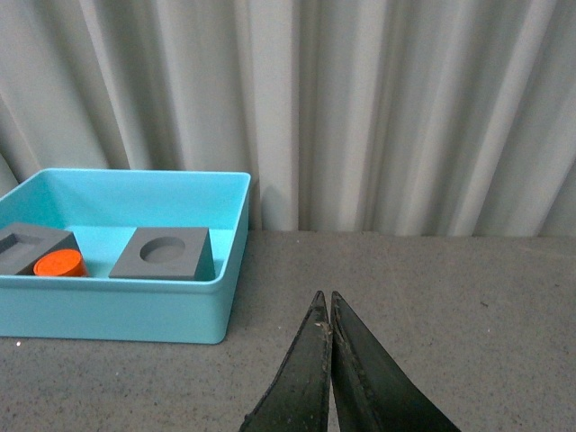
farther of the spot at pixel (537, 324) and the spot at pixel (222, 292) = spot at pixel (537, 324)
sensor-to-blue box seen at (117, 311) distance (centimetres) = 36.1
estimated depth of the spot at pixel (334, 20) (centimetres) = 44.9
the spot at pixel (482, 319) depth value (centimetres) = 43.2
